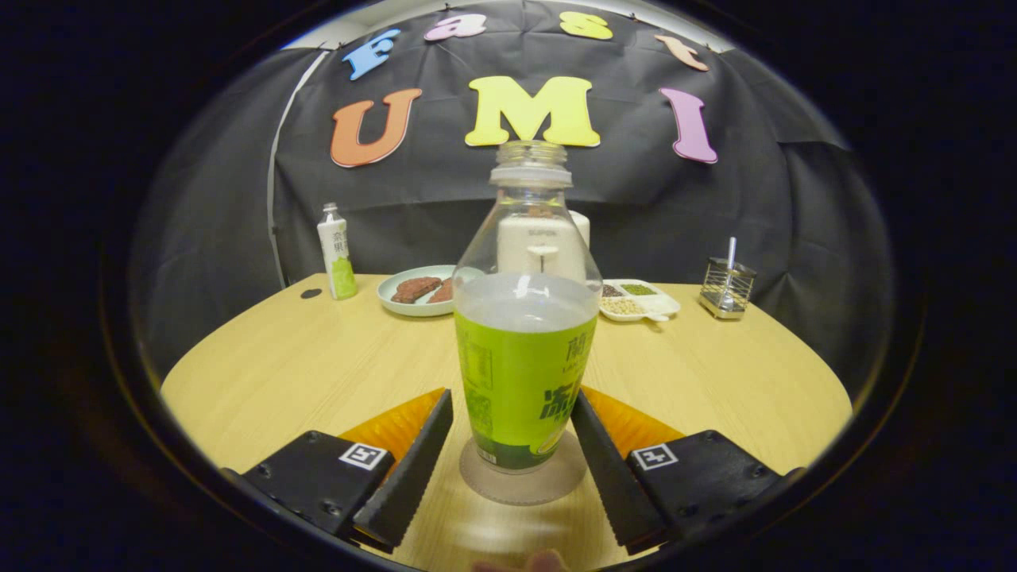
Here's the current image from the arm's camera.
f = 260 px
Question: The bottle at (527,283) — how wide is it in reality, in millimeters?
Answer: 56mm, roughly.

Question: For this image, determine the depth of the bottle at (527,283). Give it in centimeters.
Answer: It's roughly 8.9cm from the lens.

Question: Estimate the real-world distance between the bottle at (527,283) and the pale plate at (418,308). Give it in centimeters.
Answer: It comes to 31.2cm.

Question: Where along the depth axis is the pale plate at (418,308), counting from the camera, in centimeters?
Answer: Around 36.1cm.

